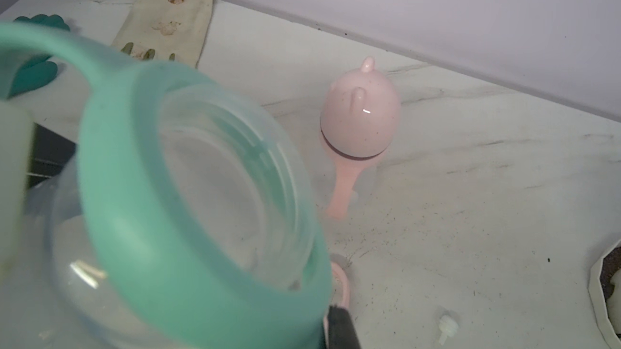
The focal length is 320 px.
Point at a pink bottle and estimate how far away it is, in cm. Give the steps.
Pixel: (359, 117)
Opposite edges: (320, 126), (386, 149)
Apparent size = √((386 - 320)² + (149 - 126)²) = 70 px
Actual size ≈ 6.1 cm
Distance from the camera = focal length · actual size / apparent size = 320 · 6.1 / 70 = 27.9 cm
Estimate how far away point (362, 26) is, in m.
0.565
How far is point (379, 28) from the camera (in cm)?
55.6
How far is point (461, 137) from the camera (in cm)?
46.7
